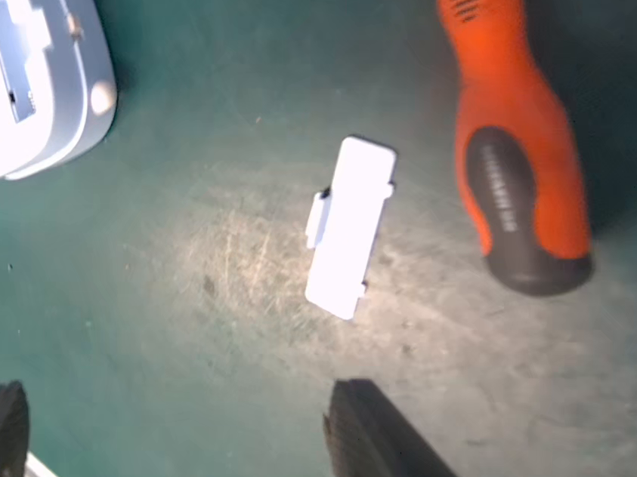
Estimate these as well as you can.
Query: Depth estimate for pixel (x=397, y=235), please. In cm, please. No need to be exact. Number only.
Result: 18
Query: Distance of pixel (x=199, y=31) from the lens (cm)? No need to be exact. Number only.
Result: 19
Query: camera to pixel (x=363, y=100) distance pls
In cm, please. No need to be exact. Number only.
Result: 17
